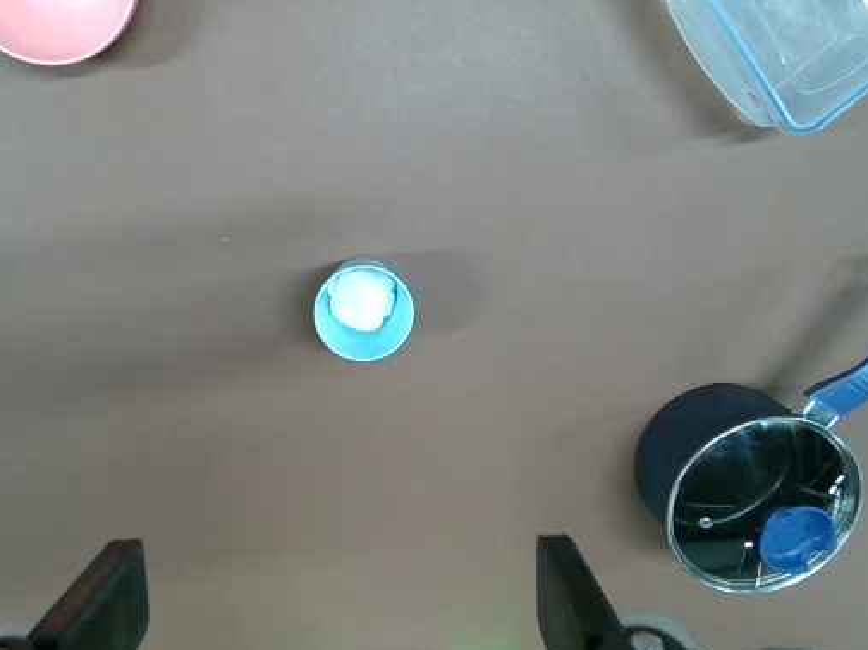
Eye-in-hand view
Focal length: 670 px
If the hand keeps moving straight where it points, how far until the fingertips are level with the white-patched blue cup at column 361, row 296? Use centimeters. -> About 41.6cm along the axis.
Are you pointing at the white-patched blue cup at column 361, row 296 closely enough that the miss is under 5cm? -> yes
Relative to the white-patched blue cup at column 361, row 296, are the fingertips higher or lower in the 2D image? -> In the 2D image, the fingertips appear lower than the white-patched blue cup at column 361, row 296.
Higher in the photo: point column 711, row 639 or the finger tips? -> The finger tips are higher in the photo.
